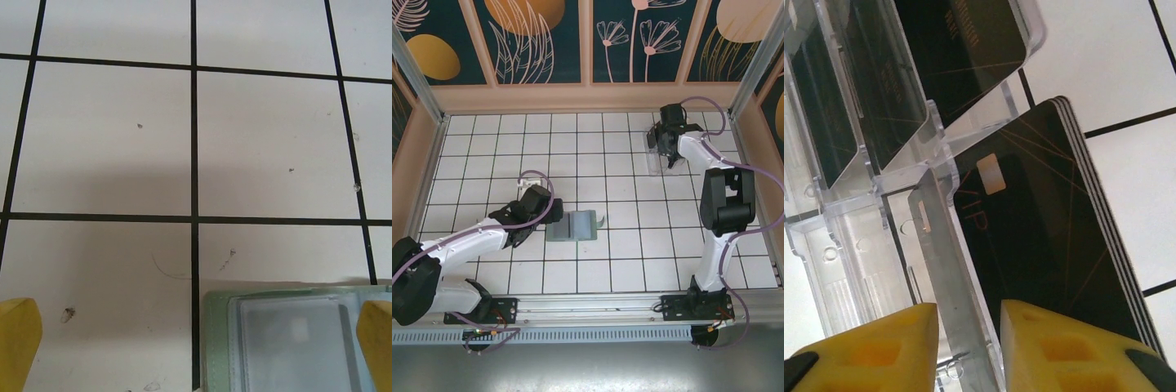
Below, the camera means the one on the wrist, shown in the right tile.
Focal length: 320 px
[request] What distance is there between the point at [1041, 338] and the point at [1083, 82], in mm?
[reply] ~178 mm
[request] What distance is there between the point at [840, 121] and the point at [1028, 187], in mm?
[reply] ~81 mm
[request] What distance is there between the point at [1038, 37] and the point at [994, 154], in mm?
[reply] ~31 mm
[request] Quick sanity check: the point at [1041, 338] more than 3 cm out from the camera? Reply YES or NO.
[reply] YES
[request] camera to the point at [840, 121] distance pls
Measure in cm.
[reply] ~12.3 cm
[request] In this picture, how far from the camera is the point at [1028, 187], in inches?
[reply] ~3.4 in
